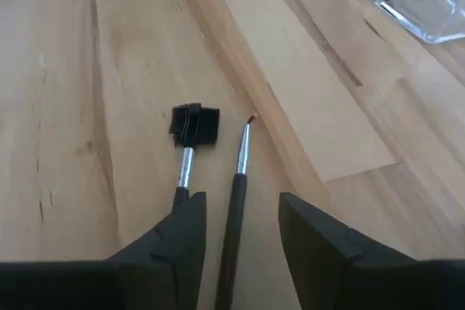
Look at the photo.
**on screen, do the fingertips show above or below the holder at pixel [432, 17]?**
The fingertips appear below the holder at pixel [432, 17] in the image.

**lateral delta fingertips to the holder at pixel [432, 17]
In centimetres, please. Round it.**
Roughly 14 cm to the right.

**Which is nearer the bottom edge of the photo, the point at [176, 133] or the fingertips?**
The fingertips are nearer the bottom of the photo than the point at [176, 133].

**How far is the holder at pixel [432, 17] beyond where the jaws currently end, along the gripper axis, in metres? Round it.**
Around 0.13 m forward.

